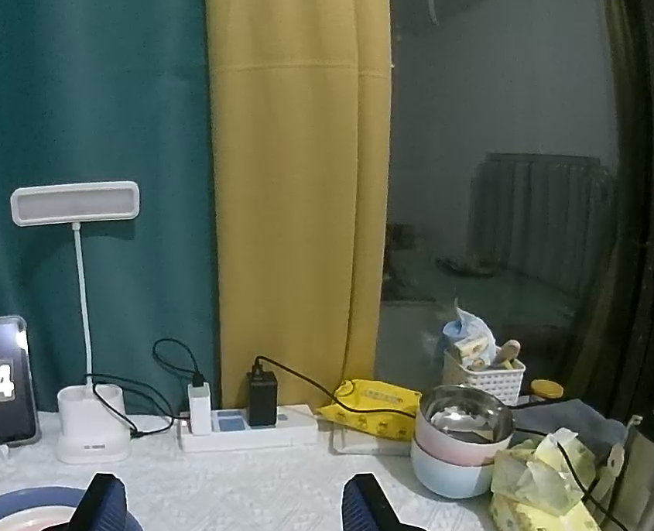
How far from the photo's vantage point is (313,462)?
22.31 inches

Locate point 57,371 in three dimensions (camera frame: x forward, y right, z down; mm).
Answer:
(601, -390, 145)

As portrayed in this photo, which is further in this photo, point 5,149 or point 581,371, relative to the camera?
point 581,371

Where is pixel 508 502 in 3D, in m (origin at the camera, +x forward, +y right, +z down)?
(0.423, 0.198, 0.229)

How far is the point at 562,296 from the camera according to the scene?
1.271 metres

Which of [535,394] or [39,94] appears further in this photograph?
[535,394]

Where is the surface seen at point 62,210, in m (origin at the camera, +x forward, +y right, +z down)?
(0.486, -0.297, -0.074)

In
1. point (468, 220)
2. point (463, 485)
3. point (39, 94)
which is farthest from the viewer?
point (468, 220)

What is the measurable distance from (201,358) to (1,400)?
29.1 cm

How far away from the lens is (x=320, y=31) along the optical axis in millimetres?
516

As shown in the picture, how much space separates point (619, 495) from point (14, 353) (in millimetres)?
754

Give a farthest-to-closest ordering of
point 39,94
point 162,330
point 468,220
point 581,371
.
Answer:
point 581,371 → point 468,220 → point 162,330 → point 39,94

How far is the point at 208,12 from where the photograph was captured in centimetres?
53.4

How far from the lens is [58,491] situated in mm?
303

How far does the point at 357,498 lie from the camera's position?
0.334ft

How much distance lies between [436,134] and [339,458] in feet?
2.297

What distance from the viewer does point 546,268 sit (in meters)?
1.215

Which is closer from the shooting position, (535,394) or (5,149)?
(5,149)

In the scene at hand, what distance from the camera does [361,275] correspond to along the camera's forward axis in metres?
0.625

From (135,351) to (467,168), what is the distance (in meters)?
0.795

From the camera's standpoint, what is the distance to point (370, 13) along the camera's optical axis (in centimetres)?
52.6

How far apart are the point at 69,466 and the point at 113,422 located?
0.086 metres

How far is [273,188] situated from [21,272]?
0.369 meters
